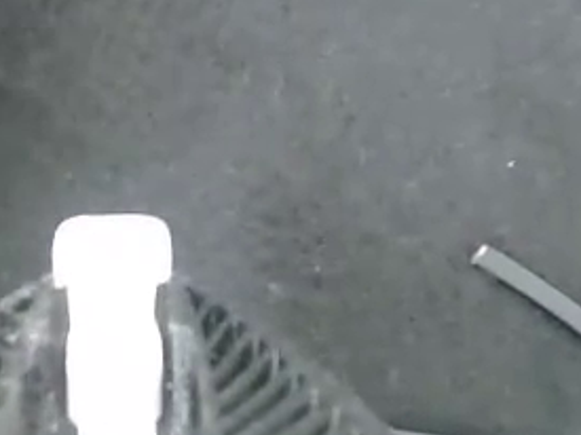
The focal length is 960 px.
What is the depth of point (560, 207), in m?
0.20
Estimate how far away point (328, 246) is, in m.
0.19
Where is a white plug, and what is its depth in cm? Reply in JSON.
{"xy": [113, 258], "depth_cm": 13.1}
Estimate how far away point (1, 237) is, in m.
0.18
